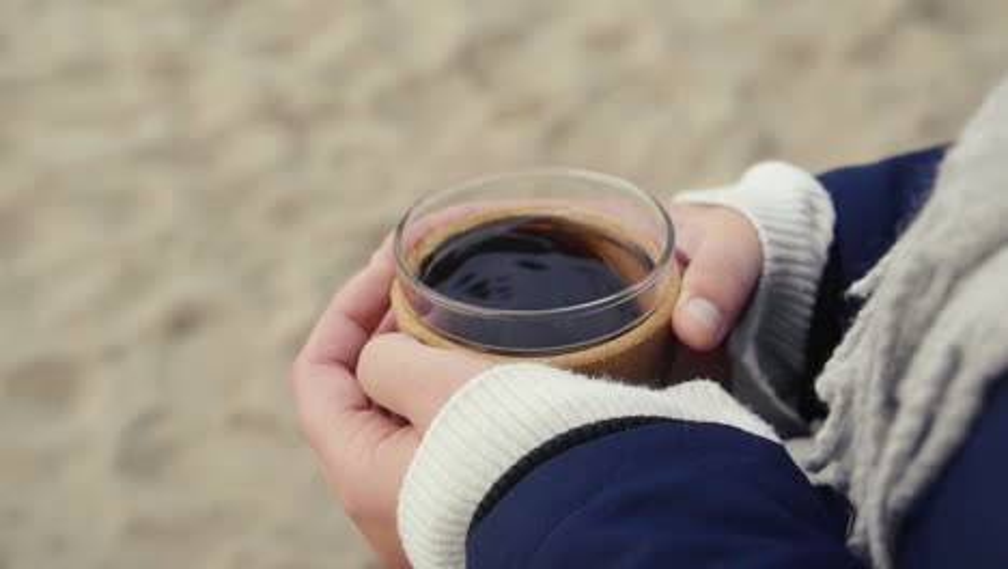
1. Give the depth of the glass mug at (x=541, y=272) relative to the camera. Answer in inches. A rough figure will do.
18 in or so.
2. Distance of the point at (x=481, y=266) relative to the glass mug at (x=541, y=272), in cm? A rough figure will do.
Around 2 cm, point to point.
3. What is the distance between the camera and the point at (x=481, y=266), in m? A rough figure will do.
That's 0.46 m.
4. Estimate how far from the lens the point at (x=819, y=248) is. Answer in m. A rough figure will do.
The camera is 0.51 m from the point at (x=819, y=248).
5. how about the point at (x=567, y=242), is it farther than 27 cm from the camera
yes
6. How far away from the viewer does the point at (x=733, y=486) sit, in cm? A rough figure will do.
Roughly 39 cm from the viewpoint.
